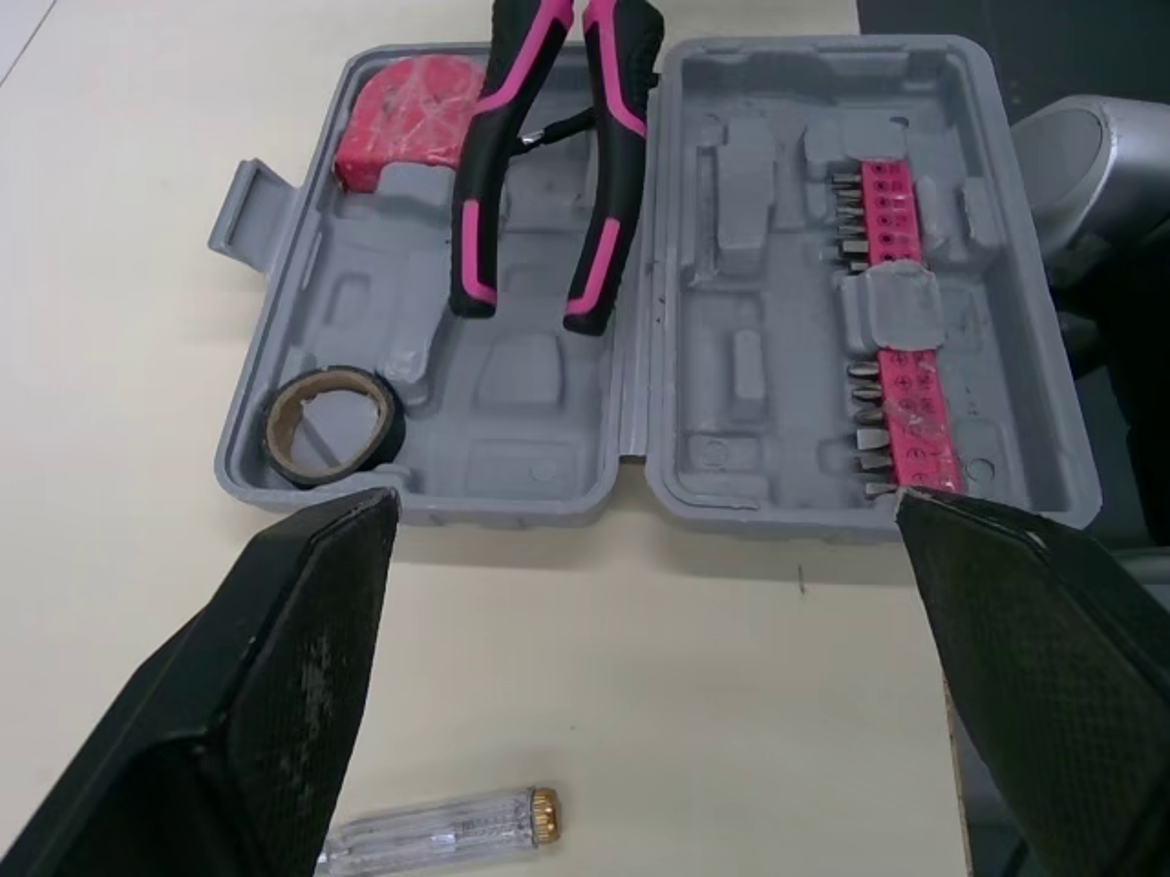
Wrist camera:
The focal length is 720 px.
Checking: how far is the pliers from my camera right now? 20.2 centimeters
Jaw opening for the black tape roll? 4.3 centimeters
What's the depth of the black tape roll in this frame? 22.6 centimeters
